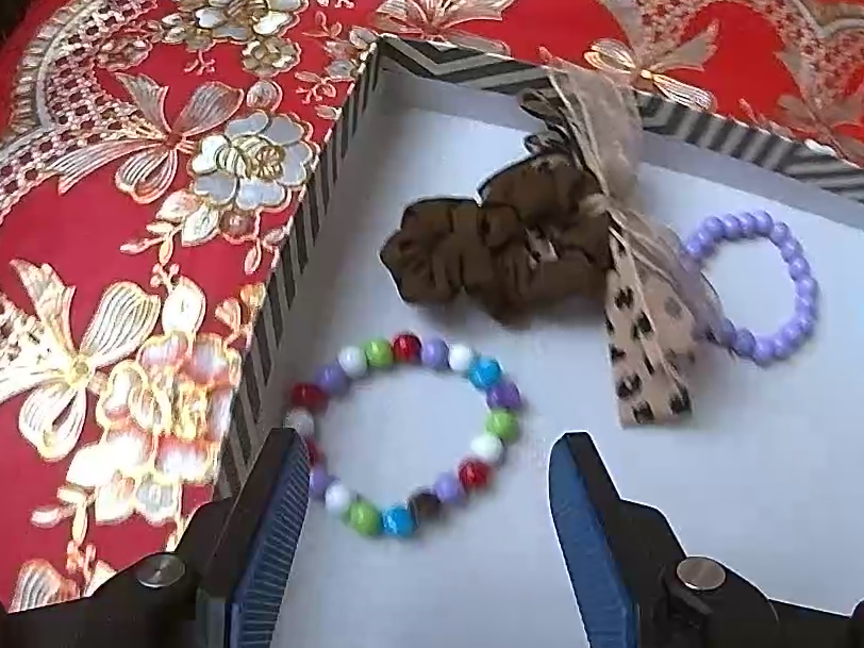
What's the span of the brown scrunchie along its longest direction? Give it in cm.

7.6 cm

